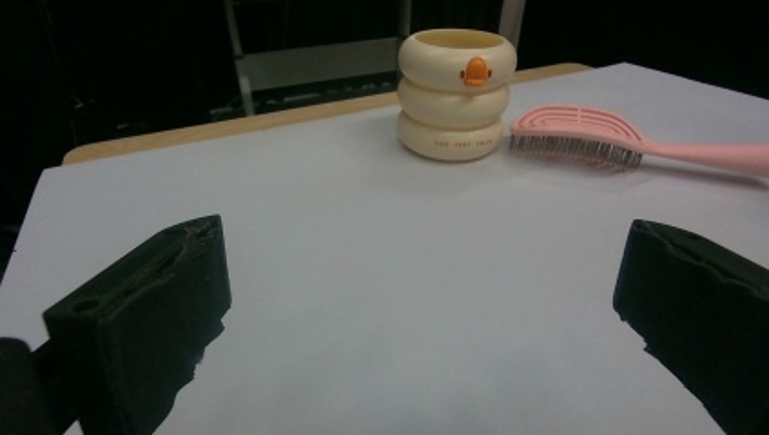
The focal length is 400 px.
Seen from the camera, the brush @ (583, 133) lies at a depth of 34.6 centimetres.
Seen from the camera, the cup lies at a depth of 31.1 centimetres.
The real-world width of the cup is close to 9.8 centimetres.
